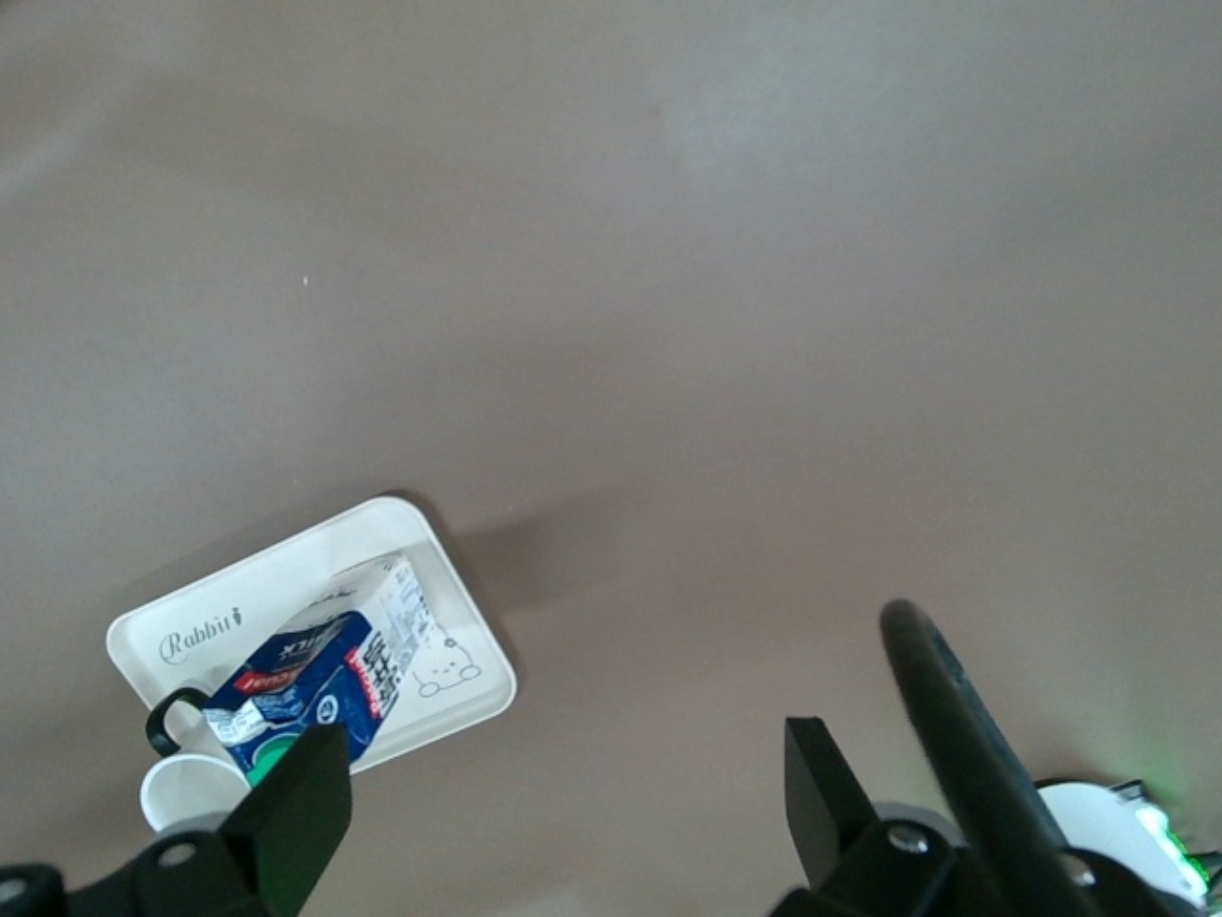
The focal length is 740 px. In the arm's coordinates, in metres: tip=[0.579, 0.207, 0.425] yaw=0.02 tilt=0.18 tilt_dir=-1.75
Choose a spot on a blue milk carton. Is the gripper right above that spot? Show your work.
Blue milk carton: pixel (333, 667)
Spot straight below the gripper: (613, 381)
Gap right in the picture ≈ -0.175 m
Gap up in the picture ≈ -0.151 m
Picture right, in the arm's axes = (cos(yaw), sin(yaw)) = (cos(0.02), sin(0.02)) = (1.000, 0.020)
Picture up, in the arm's axes = (-sin(yaw), cos(yaw)) = (-0.020, 1.000)
Move = gap right * picture right + gap up * picture up = -0.175 * (1.000, 0.020) + (-0.151) * (-0.020, 1.000) = (-0.172, -0.154) m
Goal = tip + move = (0.579, 0.207) + (-0.172, -0.154) = (0.407, 0.053) m
Distance to move = sqrt((-0.172)^2 + (-0.154)^2) = 0.231 m
Lined up (within 0.02 m)? 0.231 >= 0.02, so no
